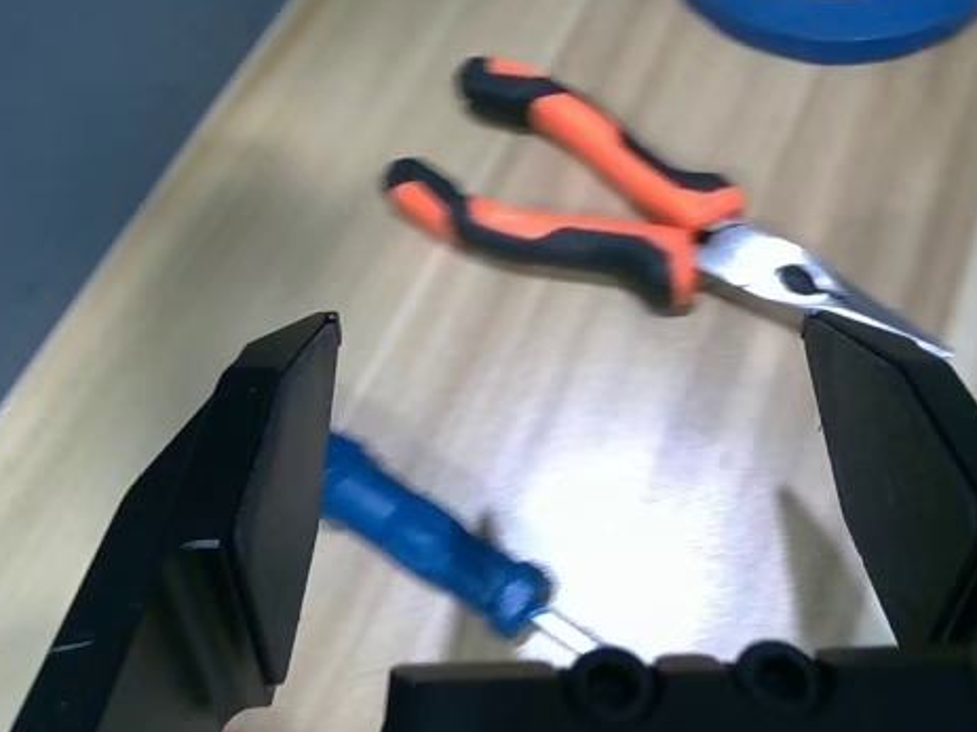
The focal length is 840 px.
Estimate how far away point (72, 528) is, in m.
0.221
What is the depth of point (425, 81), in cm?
27.5
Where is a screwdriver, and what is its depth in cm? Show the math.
Pixel: (366, 501)
Opposite edges: (434, 585), (471, 532)
Span in pixels = sqrt((471 - 434)^2 + (585 - 532)^2) = 65 px
True span ≈ 1.5 cm
Depth = focal length * true span / span in pixels = 840 * 1.5 / 65 = 19.4 cm
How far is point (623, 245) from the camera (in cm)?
22.6
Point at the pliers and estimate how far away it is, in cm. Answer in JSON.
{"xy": [699, 241], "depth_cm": 23.3}
